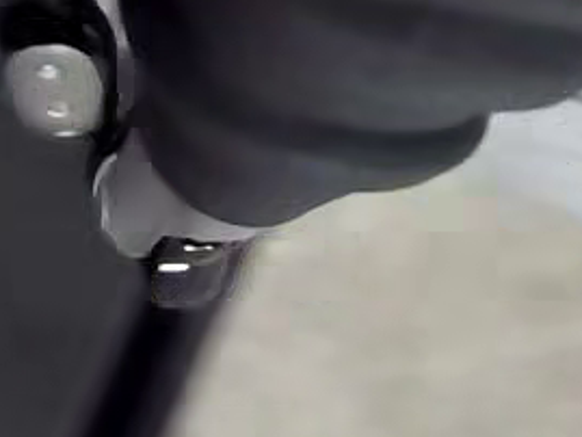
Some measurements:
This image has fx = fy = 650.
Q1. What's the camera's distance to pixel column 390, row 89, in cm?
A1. 7.2

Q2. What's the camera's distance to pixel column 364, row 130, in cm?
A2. 7.8

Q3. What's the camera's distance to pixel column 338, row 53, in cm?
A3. 6.9

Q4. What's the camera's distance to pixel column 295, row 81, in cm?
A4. 7.3

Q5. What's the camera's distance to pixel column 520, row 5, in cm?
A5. 6.6

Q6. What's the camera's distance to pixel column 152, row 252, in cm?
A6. 11.3

